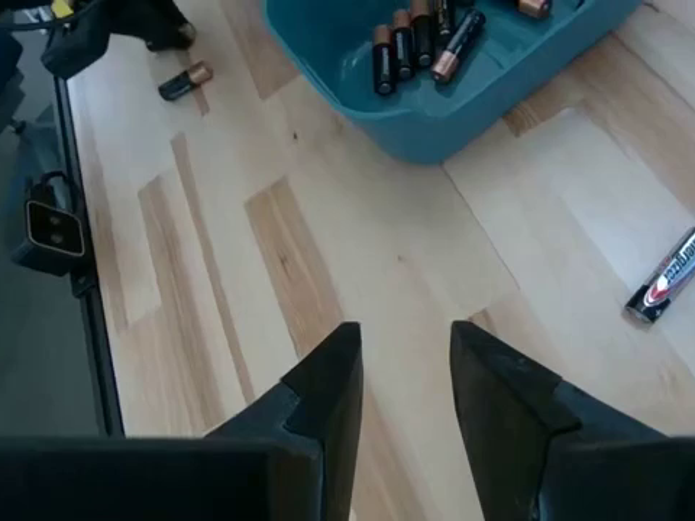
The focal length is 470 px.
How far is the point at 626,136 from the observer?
24.8 cm

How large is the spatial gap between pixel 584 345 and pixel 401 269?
0.104 metres

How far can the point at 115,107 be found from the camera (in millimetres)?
447

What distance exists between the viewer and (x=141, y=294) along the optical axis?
35.8 cm

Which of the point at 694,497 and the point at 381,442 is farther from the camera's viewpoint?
the point at 381,442

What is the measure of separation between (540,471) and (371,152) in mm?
270

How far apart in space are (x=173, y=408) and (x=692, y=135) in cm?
34.3

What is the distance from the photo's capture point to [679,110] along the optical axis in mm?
241

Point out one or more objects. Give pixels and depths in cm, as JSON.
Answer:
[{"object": "black-and-silver battery", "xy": [672, 271], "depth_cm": 20.9}]

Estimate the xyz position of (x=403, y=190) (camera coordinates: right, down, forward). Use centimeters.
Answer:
(3.5, -4.3, 29.3)

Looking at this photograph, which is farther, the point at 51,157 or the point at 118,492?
the point at 51,157

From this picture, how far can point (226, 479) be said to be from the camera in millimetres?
35

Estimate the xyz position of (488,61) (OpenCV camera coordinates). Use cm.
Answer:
(8.8, -12.4, 29.2)

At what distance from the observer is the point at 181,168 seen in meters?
0.383

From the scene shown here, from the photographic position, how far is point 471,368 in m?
0.086

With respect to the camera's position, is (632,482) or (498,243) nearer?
(632,482)

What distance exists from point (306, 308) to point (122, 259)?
6.96 inches

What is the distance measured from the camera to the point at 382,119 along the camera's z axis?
8.76 inches
